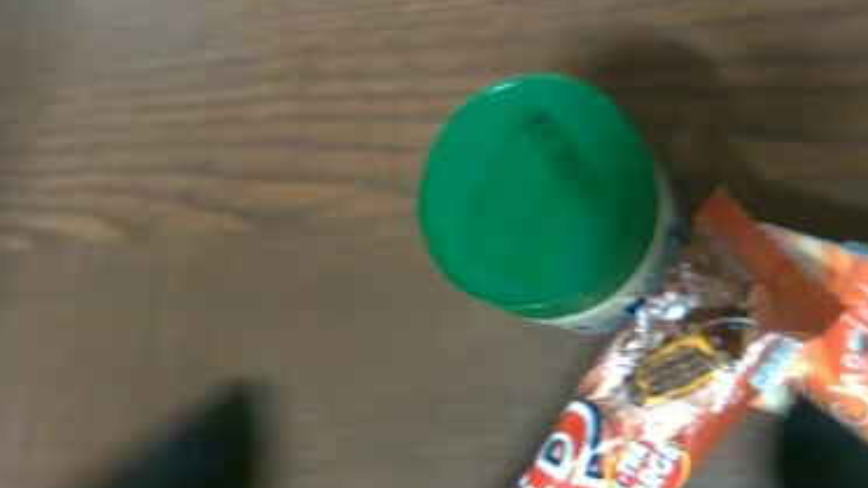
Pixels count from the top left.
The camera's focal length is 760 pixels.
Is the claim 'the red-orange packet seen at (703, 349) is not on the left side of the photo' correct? Yes
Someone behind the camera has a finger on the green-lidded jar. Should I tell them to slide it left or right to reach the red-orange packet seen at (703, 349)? Right
